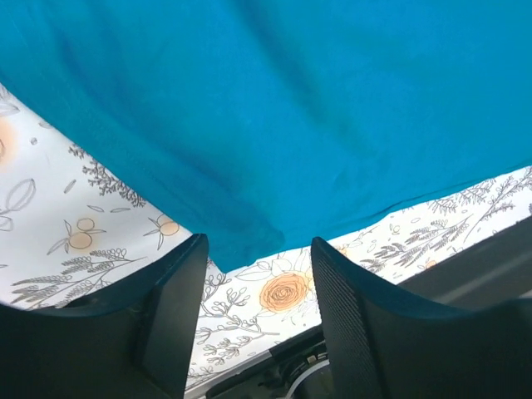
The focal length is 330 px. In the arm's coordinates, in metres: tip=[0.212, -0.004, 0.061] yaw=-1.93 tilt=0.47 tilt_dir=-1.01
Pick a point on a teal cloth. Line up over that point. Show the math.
Teal cloth: at (276, 124)
Going straight down, the gripper lands at: (232, 195)
Offset right in the picture ~ 0.026 m
Offset up in the picture ~ 0.040 m
Picture right, in the arm's axes = (cos(yaw), sin(yaw)) = (cos(-1.93), sin(-1.93)) = (-0.352, -0.936)
Picture up, in the arm's axes = (-sin(yaw), cos(yaw)) = (0.936, -0.352)
Move = offset right * picture right + offset up * picture up = 0.026 * (-0.352, -0.936) + 0.040 * (0.936, -0.352) = (0.028, -0.038) m
Target = tip + move = (0.212, -0.004) + (0.028, -0.038) = (0.240, -0.042) m
Distance to move = sqrt(0.028**2 + (-0.038)**2) = 0.047 m
Lined up before moving (within 0.02 m)? 0.047 >= 0.02, so no
